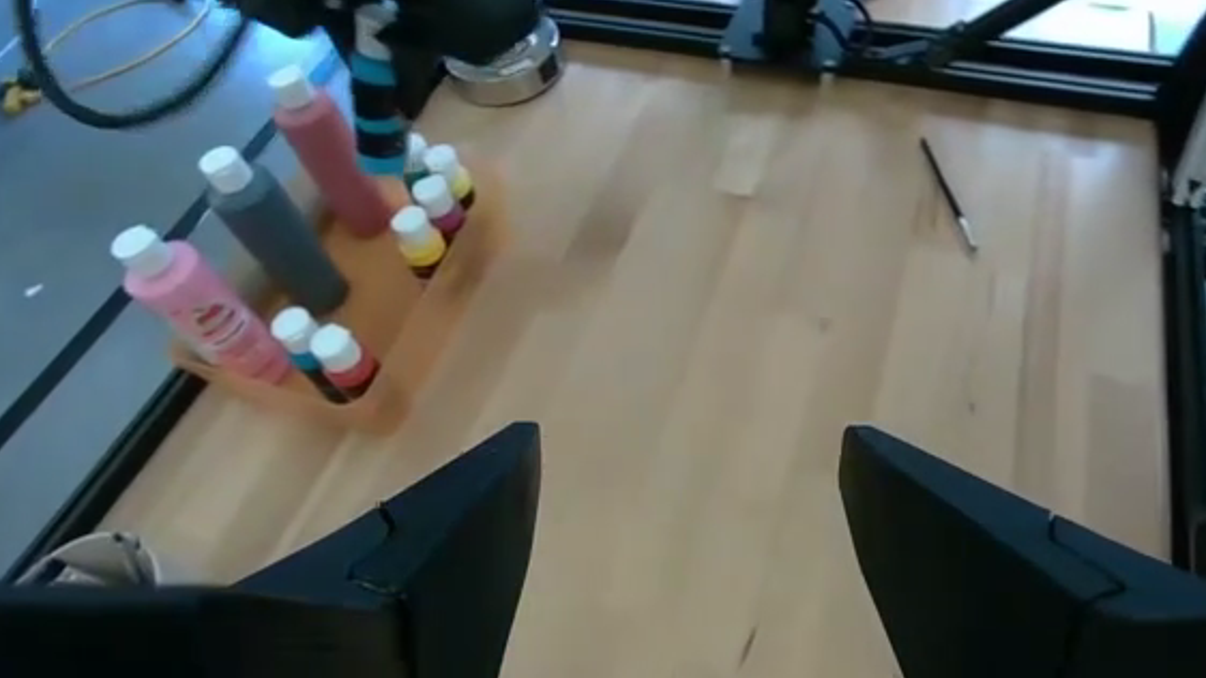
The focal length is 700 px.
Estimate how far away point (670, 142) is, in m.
0.689
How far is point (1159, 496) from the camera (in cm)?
45.2
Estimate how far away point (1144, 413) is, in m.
0.484
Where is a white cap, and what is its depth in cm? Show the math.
Location: (142, 252)
Endpoints: (121, 232), (161, 271)
Size in pixels = √((161 - 121)² + (271 - 232)²) = 56 px
Actual size ≈ 3.7 cm
Distance from the camera = focal length × actual size / size in pixels = 700 × 3.7 / 56 = 46.2 cm
